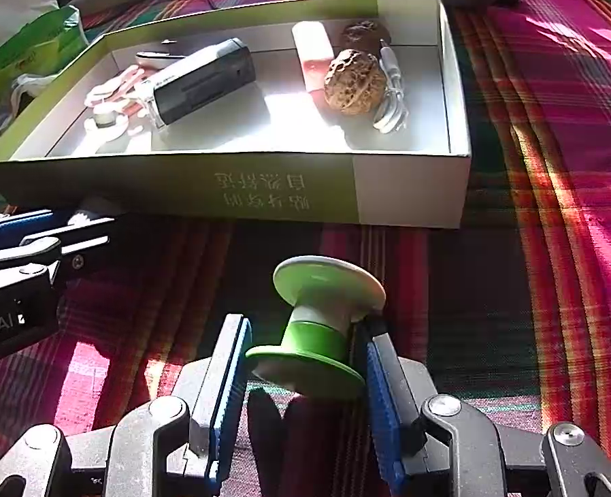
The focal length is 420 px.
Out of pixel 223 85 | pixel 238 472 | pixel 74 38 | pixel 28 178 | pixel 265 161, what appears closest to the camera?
pixel 238 472

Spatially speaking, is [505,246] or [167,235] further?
[167,235]

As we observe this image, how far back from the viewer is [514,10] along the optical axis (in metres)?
0.26

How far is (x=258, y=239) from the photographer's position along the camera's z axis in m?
0.16

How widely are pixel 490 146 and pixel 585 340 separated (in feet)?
0.32

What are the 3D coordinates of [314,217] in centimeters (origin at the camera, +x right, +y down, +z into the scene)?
(0.3, -1.2, 15.9)

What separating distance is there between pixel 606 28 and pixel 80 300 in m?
0.39

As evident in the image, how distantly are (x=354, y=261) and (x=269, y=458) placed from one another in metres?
0.07

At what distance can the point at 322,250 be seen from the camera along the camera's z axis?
0.15 meters

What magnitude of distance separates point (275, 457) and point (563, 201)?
0.471 ft

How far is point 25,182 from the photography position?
0.575 feet

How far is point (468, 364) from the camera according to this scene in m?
0.12

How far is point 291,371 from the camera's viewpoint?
10.5cm

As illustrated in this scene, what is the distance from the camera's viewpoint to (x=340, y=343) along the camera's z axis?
0.11 meters

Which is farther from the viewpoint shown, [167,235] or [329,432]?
[167,235]

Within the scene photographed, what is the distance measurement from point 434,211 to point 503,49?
15.7 cm

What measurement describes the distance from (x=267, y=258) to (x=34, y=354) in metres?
0.11

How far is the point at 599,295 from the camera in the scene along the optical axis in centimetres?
12.2

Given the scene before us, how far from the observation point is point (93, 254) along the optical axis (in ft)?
0.44

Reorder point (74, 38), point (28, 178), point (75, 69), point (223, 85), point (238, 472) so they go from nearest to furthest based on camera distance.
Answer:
point (238, 472) → point (28, 178) → point (223, 85) → point (75, 69) → point (74, 38)

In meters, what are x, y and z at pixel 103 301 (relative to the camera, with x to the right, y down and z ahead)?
(-0.083, 0.023, 0.158)

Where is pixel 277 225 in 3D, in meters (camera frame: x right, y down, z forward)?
(-0.011, -0.009, 0.166)

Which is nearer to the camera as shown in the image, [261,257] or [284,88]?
[261,257]
